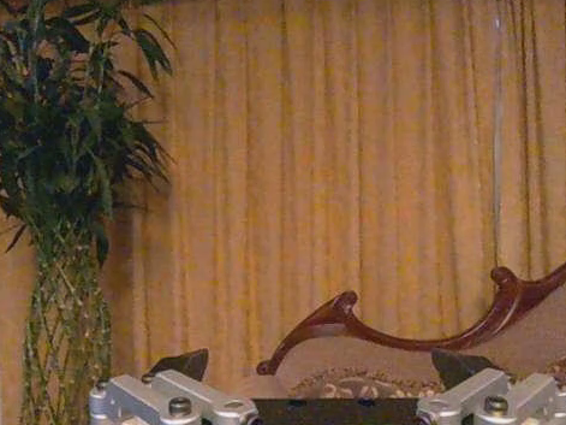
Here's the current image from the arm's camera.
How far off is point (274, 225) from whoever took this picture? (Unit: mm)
Its depth is about 2298 mm.

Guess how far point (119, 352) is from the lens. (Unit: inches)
91.8 in from the camera.

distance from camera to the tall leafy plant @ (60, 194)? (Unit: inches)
65.7 in.

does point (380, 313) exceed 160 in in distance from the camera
no

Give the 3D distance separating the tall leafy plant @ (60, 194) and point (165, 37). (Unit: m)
Around 1.084 m, point to point.

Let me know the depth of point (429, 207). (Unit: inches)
Looks like 87.3 in.

